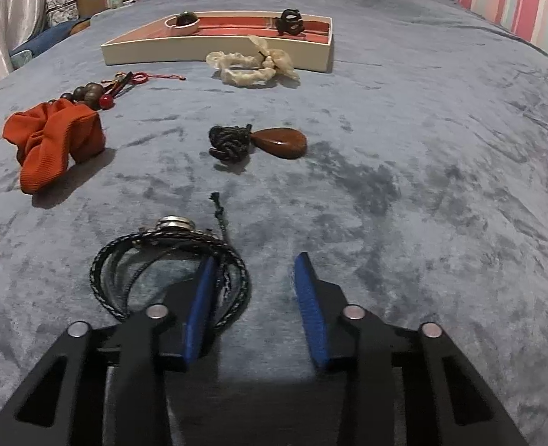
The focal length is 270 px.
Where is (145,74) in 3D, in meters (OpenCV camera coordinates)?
(-0.142, -0.163, 0.241)

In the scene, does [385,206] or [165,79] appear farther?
[165,79]

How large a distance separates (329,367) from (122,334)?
59 millimetres

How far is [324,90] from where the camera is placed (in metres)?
0.241

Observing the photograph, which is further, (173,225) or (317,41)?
(317,41)

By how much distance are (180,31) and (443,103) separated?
17.00 inches

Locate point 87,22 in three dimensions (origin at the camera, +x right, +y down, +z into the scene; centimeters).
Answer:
(-133.2, -141.8, 116.5)

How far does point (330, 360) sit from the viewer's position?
0.066 metres

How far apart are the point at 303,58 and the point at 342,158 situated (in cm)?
16.4

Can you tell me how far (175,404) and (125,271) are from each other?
0.220ft

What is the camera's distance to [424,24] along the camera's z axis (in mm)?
546

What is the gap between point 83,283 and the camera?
0.106m

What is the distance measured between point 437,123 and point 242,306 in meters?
0.243

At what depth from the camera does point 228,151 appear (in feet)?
0.509

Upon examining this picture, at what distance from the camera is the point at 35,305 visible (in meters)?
0.091

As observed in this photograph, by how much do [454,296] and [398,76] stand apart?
293 mm

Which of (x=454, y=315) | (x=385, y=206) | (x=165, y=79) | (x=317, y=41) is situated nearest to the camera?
(x=454, y=315)

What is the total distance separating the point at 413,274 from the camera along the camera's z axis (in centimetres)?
12.7

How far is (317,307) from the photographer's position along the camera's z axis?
0.085m

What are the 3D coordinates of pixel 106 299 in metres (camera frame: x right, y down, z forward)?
(-0.073, 0.036, 0.100)

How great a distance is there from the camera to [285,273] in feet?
0.412

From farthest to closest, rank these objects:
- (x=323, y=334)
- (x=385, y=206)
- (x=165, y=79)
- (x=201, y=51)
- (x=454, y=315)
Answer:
(x=201, y=51)
(x=165, y=79)
(x=385, y=206)
(x=454, y=315)
(x=323, y=334)

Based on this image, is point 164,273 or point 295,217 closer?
point 164,273
